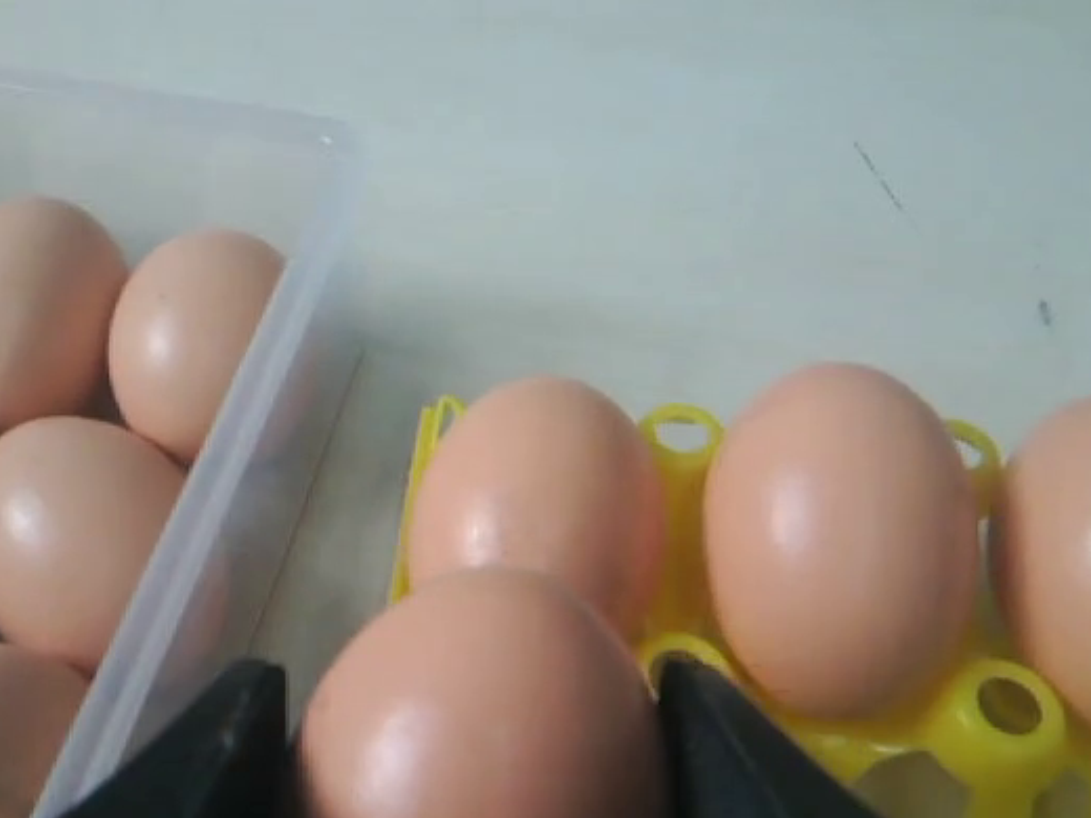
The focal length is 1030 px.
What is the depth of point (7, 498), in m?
0.181
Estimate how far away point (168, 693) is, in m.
0.161
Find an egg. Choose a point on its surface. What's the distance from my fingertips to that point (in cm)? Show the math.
Where the fingertips would meet: at (477, 734), depth ~ 12.0 cm
Egg: at (842, 514), depth ~ 14.6 cm
Forward = object depth - fingertip depth = 14.6 - 12.0 = 2.6 cm
Right of the fingertips ~ 5.1 cm
Down from the fingertips ~ -2.4 cm
Distance = sqrt(forward**2 + right**2 + down**2) = sqrt(2.6**2 + 5.1**2 + (-2.4)**2) = 6.2 cm
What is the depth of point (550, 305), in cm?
25.8
